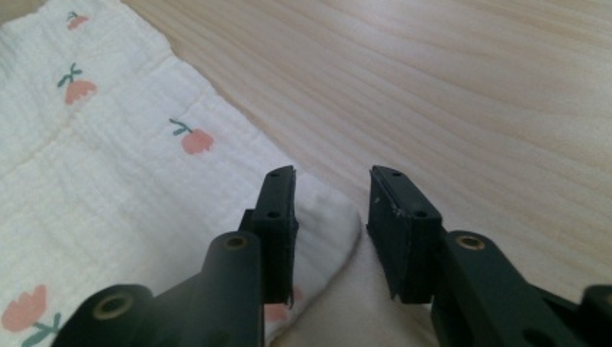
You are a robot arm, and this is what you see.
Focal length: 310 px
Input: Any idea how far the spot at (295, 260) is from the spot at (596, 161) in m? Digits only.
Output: 0.109
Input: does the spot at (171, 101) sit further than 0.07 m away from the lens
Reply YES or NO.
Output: YES.
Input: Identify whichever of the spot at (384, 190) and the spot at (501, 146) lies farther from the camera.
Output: spot at (501, 146)
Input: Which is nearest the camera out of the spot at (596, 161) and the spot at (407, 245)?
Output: spot at (407, 245)
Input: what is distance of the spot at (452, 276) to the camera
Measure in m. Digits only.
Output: 0.061
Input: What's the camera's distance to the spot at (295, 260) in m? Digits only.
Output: 0.109
